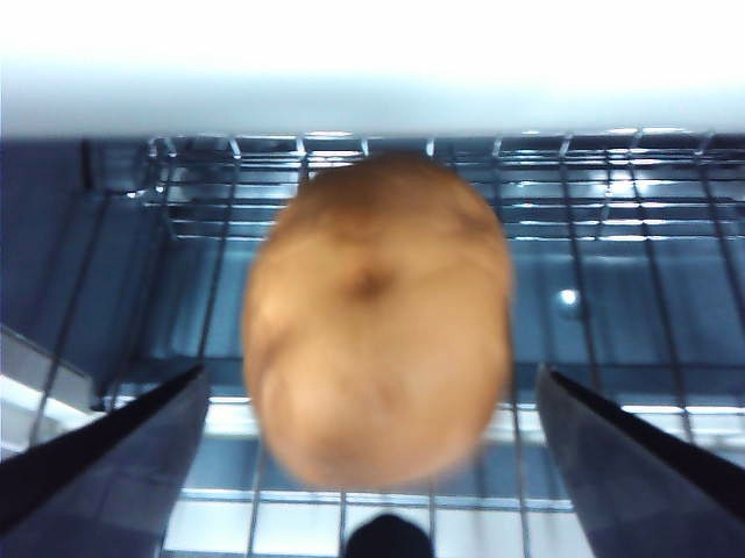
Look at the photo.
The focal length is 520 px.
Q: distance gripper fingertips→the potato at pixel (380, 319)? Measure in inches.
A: 1.1
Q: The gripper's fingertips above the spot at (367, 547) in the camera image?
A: yes
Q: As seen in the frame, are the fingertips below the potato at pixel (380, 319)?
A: yes
